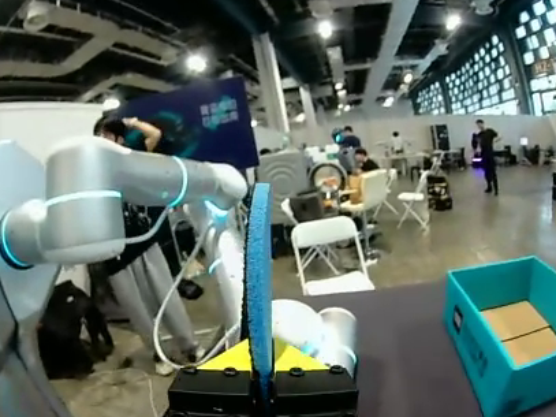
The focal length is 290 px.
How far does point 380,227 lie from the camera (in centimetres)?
406.2

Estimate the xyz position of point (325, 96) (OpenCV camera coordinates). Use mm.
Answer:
(1180, -2757, 6633)

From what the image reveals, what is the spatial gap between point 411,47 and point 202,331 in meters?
7.817

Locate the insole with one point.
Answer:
(258, 294)

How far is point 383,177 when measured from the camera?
284.7cm

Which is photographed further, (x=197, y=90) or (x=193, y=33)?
(x=193, y=33)

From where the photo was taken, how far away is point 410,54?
6.267 meters

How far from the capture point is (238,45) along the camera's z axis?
5.842 meters

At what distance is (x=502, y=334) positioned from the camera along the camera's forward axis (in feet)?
1.602

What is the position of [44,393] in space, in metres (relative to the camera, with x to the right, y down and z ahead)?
(-0.609, 0.466, 0.441)

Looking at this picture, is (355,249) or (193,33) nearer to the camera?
(355,249)

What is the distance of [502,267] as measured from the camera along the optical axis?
0.573m

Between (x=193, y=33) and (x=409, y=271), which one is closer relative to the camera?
(x=409, y=271)

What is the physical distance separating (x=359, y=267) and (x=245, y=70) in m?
5.758

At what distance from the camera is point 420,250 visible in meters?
2.958

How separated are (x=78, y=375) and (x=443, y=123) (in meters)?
8.197

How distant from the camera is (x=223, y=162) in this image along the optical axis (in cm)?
187.3

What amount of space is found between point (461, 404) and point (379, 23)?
287.24 inches
